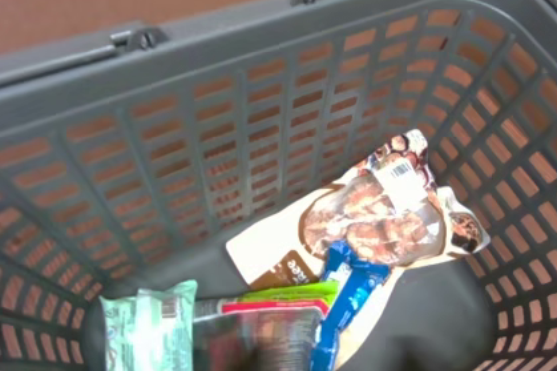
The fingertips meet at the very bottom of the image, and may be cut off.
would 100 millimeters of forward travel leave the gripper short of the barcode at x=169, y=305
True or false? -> true
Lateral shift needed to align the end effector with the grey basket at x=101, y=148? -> 13.1 centimeters to the left
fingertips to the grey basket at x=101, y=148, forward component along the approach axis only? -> approximately 17.3 centimeters
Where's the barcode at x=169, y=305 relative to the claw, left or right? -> left
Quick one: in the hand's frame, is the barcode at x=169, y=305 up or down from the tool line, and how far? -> 17.2 centimeters down
